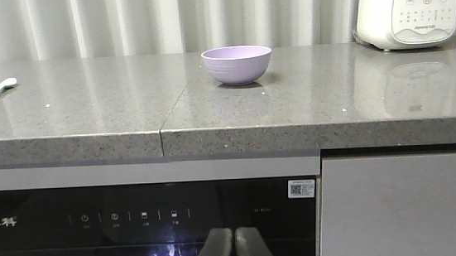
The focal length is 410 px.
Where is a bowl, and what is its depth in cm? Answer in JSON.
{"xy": [232, 65], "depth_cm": 72.2}
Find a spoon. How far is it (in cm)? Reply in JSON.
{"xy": [9, 82], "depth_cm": 87.5}
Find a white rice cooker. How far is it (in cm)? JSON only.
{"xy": [409, 7], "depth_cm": 89.2}
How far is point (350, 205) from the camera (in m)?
0.621
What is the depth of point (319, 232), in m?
0.646
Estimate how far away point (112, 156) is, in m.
0.588
